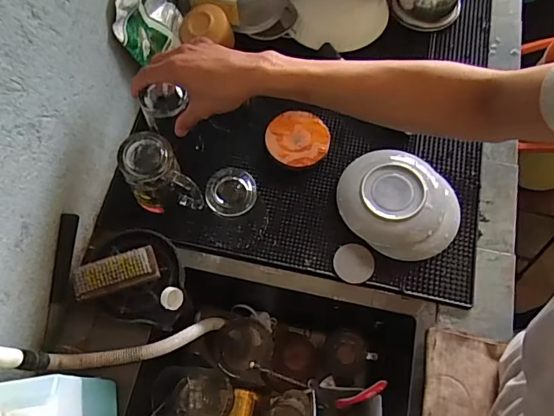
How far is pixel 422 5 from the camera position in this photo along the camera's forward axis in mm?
803

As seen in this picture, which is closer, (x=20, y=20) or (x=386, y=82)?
(x=20, y=20)

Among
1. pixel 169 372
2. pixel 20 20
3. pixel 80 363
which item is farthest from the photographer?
pixel 169 372

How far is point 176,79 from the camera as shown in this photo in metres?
0.528

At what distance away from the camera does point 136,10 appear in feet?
2.114

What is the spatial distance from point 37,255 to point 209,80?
0.292m

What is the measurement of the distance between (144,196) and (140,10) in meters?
0.289

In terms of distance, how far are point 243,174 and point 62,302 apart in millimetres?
290

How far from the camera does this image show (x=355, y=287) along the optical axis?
62.1cm

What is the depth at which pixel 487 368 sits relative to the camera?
23.00 inches

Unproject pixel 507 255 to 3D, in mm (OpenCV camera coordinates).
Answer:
(336, 70, 653)

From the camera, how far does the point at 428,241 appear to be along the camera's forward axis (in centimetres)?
64.1

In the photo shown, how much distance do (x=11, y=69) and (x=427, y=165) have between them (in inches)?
22.00

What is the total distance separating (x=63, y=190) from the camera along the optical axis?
1.819 ft

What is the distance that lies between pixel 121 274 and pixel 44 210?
4.79 inches

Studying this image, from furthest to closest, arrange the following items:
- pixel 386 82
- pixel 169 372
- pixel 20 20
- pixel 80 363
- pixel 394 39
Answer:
pixel 394 39, pixel 169 372, pixel 80 363, pixel 386 82, pixel 20 20

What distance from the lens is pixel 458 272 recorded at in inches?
25.09

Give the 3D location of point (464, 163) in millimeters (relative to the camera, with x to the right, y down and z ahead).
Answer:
(290, -68, 698)

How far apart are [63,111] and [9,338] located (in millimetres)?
268

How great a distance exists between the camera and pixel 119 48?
0.614 meters

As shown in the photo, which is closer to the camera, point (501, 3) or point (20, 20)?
point (20, 20)

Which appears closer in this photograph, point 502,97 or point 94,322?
point 502,97

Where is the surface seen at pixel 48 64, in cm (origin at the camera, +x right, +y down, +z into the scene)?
(-24.7, -15.4, 47.9)
